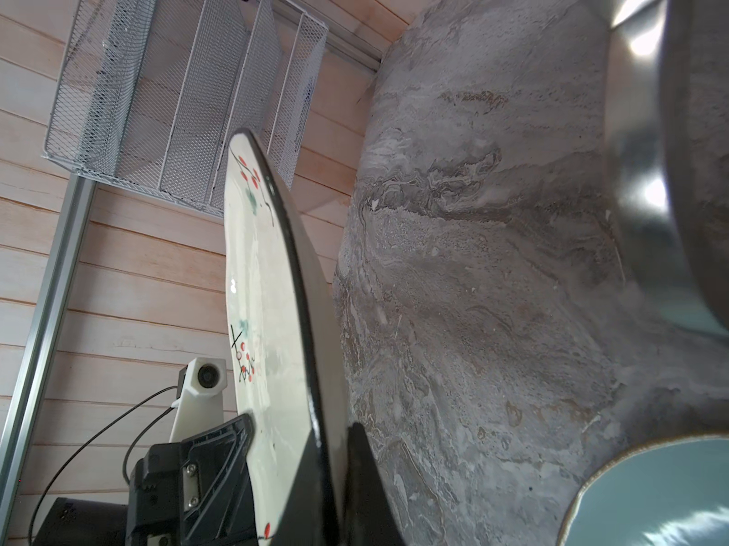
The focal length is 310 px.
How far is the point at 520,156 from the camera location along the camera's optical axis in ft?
0.944

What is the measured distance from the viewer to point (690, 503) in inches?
6.10

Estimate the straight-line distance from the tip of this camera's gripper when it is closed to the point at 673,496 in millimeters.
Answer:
171

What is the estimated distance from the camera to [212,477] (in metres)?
0.198

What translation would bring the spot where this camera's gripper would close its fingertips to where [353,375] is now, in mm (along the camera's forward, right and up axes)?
(352, -10, -90)

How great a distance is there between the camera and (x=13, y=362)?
42.9 cm

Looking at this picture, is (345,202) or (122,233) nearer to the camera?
(122,233)

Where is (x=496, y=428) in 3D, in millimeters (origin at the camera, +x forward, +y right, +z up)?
(248, 101, -112)

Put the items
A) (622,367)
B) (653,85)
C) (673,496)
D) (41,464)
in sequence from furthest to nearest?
(41,464)
(622,367)
(673,496)
(653,85)

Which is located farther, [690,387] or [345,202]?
[345,202]

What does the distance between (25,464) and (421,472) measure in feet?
1.998

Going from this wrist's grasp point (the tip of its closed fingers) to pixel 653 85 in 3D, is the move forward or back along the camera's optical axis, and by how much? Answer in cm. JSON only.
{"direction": "back", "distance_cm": 1.9}

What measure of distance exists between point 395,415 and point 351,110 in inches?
21.76

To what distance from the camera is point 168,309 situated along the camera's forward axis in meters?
0.527

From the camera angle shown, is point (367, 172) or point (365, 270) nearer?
point (365, 270)

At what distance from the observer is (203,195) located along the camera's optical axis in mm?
467

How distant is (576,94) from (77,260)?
2.193ft

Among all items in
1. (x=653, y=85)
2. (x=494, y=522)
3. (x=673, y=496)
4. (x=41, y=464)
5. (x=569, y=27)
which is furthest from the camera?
(x=41, y=464)

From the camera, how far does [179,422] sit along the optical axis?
0.742 ft

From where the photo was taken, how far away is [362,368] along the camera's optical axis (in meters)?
0.431

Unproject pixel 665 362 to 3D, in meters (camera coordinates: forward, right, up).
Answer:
(0.180, 0.160, -0.044)

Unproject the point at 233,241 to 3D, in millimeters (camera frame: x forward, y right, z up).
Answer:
(166, -74, 17)

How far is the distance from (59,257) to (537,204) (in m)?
0.634

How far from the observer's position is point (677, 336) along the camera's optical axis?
7.05 inches

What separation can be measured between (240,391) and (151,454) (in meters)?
0.078

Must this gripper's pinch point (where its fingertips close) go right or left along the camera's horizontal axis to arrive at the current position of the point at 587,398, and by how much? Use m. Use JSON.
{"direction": "right", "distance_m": 0.146}

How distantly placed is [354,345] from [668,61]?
424 millimetres
